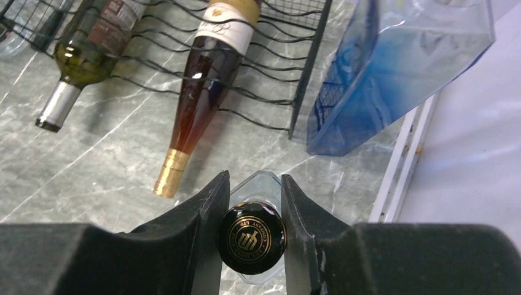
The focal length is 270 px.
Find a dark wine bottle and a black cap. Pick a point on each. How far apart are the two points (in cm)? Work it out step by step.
Dark wine bottle: pixel (94, 39), depth ≈ 36.5 cm
Black cap: pixel (252, 230), depth ≈ 10.7 cm
Offset across the image ≈ 29.3 cm
Depth offset = 36.5 − 10.7 = 25.8 cm
Straight-line distance = √(offset across the image² + depth offset²) = √(29.3² + 25.8²) = 39.0 cm
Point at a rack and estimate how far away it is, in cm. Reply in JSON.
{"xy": [290, 27], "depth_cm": 44.8}
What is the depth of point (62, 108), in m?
0.362
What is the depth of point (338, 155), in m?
0.386
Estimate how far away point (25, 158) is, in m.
0.404
